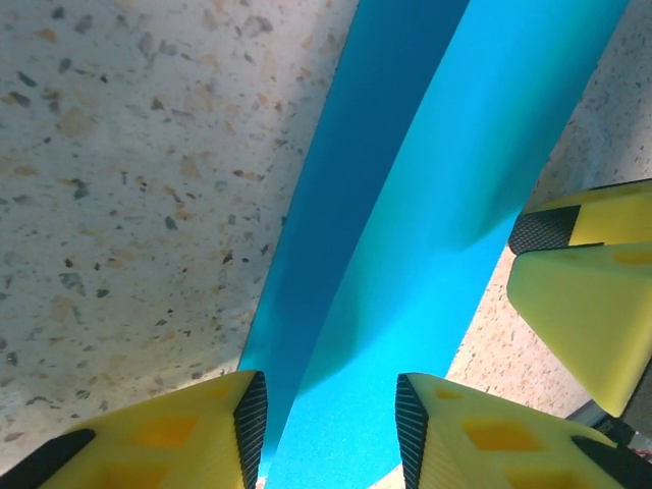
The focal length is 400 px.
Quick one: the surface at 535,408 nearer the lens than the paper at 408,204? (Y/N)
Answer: N
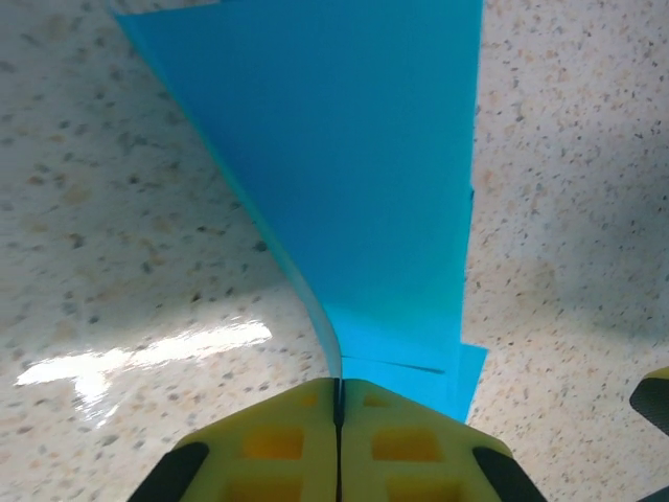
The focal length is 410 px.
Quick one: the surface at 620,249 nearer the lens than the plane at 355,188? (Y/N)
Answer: N
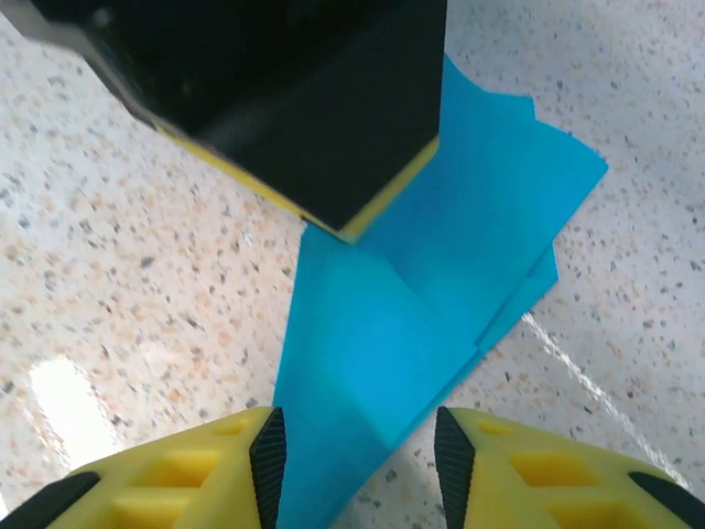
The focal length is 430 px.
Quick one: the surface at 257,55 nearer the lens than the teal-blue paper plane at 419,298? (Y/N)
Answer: Y
